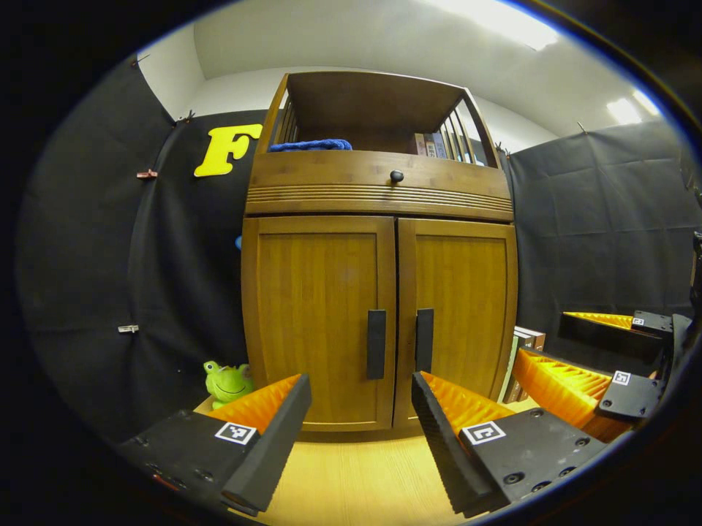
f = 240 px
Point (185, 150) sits 789 mm from the camera.
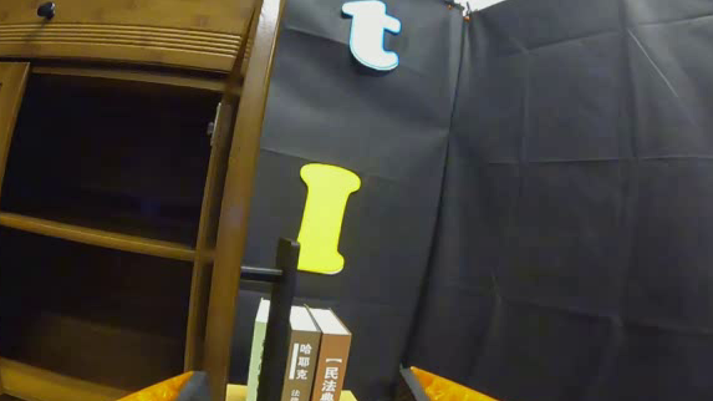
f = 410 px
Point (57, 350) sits 546 mm from the camera.
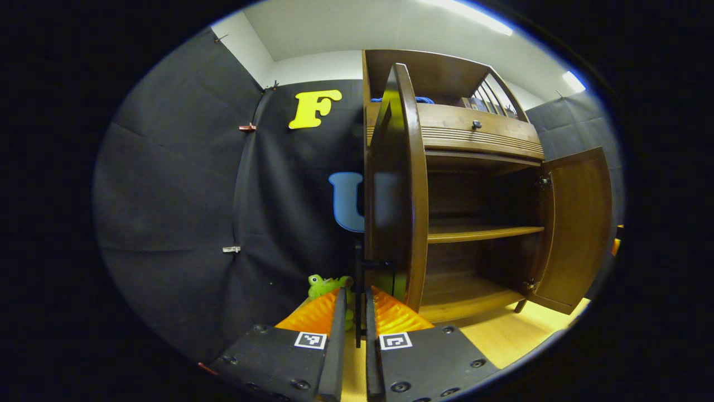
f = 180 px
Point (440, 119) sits 375 mm from the camera.
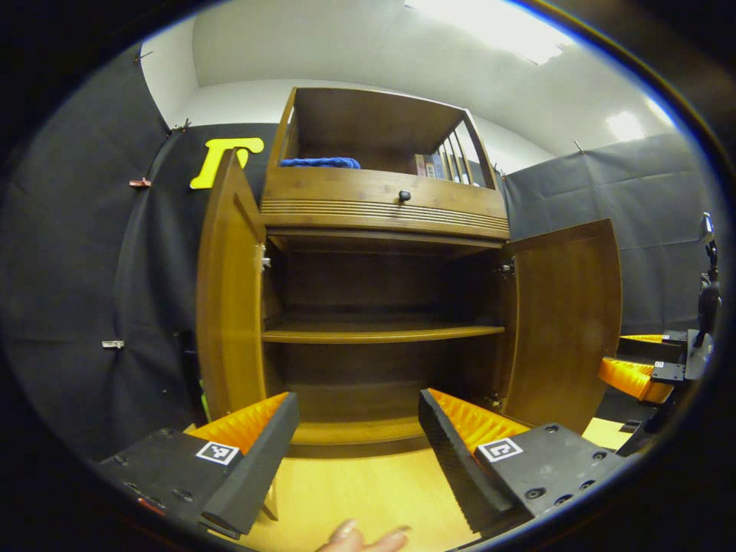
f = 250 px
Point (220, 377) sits 146 mm from the camera.
